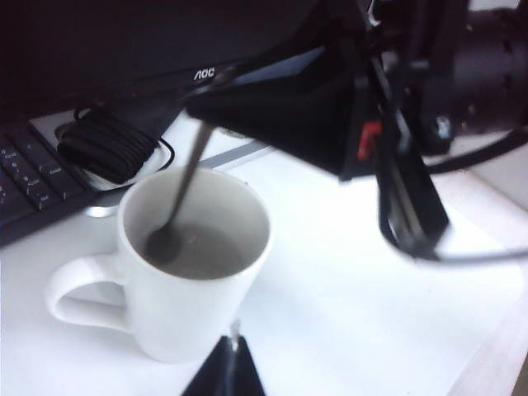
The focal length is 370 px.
To bring the tool in line with the spoon at (186, 186), nudge it left.
To be level with the cup at (193, 289), the gripper must still advance 7 cm.
The approach depth from the fingertips to the spoon at (186, 186) is about 13 cm.
